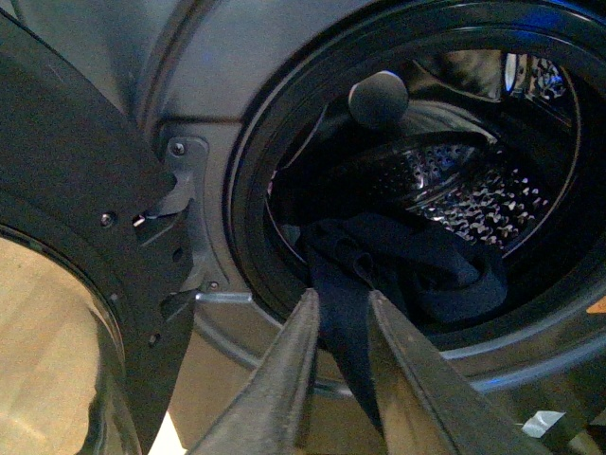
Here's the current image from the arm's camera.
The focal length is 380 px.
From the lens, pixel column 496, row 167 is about 70.7 centimeters away.
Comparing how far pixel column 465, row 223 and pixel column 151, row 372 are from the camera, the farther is pixel column 465, row 223.
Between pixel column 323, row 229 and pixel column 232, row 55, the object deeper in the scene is pixel column 323, row 229.
